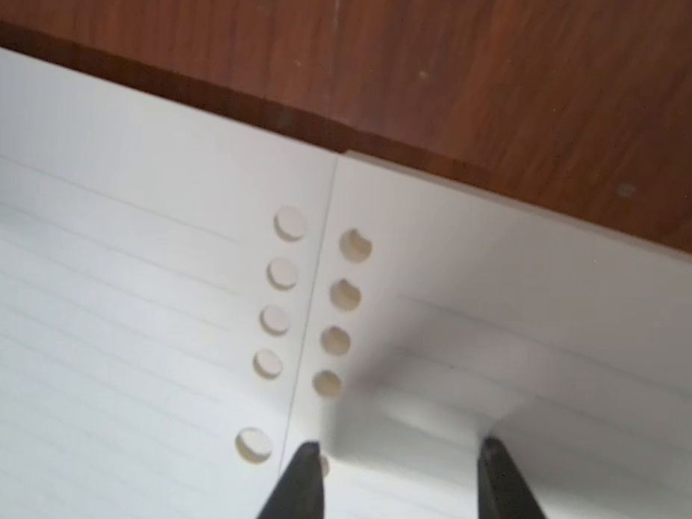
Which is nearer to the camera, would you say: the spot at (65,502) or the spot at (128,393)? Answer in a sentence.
The spot at (128,393) is closest.
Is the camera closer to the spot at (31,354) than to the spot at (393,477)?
nope
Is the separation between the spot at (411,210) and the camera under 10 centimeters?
yep
